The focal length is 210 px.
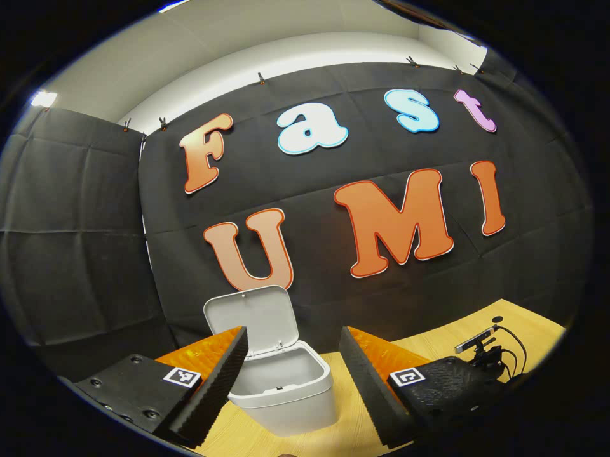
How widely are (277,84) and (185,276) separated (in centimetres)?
102.8

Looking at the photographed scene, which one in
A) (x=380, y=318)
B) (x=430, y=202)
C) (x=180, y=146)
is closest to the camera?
(x=430, y=202)

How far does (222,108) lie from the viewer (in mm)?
725

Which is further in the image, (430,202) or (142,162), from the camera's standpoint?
(142,162)

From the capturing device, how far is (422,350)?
542mm

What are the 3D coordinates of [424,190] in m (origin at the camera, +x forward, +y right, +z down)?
(0.557, 0.383, -0.136)

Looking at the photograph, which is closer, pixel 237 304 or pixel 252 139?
pixel 237 304

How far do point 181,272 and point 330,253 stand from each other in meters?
0.602

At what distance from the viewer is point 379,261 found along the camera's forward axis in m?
0.596

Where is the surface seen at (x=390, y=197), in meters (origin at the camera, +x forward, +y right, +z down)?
(0.581, 0.264, -0.107)

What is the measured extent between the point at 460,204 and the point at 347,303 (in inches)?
21.10

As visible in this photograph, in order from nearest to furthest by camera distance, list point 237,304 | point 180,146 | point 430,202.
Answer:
1. point 237,304
2. point 430,202
3. point 180,146

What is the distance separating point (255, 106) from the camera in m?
0.696

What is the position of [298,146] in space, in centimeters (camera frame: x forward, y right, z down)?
(64.7, -1.7, -31.9)

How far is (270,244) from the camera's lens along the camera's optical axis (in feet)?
2.148

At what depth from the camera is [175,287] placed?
0.694 metres

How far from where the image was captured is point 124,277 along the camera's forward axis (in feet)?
1.713

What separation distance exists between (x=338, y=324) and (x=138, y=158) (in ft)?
4.236

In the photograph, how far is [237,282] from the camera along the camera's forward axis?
699mm

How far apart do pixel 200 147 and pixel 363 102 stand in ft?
2.290

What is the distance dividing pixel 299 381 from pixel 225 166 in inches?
34.45

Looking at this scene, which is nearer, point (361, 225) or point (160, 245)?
point (361, 225)

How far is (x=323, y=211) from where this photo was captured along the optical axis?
62.2cm
